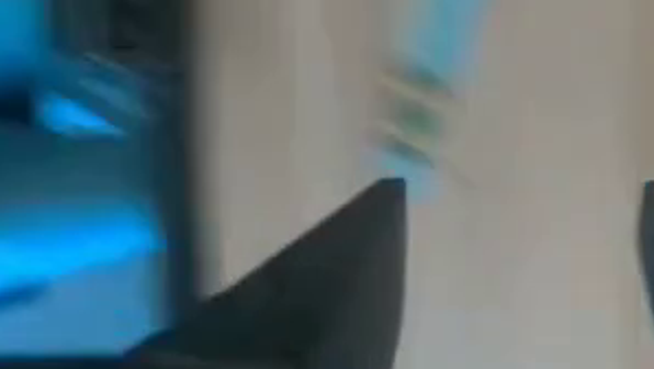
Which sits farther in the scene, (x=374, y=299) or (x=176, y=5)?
(x=176, y=5)

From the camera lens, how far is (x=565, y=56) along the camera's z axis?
0.890 feet

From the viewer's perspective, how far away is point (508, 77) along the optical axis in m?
0.28

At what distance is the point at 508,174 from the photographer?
0.29 metres

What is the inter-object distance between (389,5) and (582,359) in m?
0.17

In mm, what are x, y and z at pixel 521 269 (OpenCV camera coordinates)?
(81, 36, 297)

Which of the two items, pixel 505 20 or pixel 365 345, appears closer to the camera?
pixel 365 345

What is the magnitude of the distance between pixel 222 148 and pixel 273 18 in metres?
0.07

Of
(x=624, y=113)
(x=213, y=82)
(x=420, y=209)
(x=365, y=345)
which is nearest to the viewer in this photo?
(x=365, y=345)

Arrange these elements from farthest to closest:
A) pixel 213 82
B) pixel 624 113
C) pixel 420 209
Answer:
pixel 213 82 > pixel 420 209 > pixel 624 113

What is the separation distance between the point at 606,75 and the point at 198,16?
182 mm

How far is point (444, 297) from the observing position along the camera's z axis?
1.036 feet

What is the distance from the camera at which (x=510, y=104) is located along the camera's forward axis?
28.6cm

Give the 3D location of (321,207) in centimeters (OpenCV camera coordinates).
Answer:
(-0.1, 1.0, 33.6)

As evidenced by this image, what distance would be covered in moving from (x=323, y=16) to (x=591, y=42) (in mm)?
118

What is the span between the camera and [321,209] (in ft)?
1.10

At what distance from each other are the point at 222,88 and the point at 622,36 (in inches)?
7.27

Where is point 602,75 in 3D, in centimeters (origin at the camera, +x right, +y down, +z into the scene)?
(10.8, -4.2, 26.6)

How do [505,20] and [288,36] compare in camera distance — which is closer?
[505,20]

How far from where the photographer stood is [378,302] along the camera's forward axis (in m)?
0.09

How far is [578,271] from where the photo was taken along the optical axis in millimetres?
286

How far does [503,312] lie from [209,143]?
0.16m

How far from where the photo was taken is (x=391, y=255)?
9.5 centimetres
